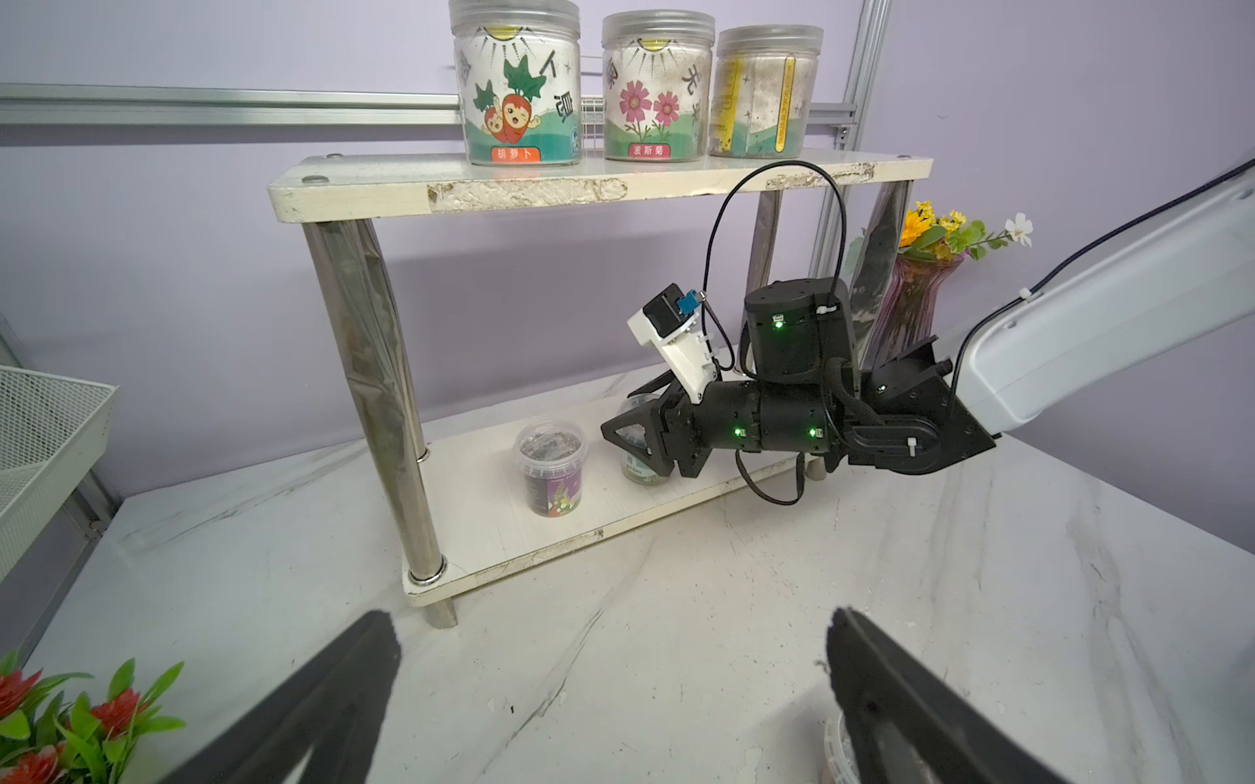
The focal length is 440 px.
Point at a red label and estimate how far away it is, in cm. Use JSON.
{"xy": [503, 153], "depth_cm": 29.0}
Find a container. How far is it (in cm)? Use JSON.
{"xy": [516, 39], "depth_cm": 26.2}
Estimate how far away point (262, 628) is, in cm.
39.8
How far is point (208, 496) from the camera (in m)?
0.533
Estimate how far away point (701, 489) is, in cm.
45.3
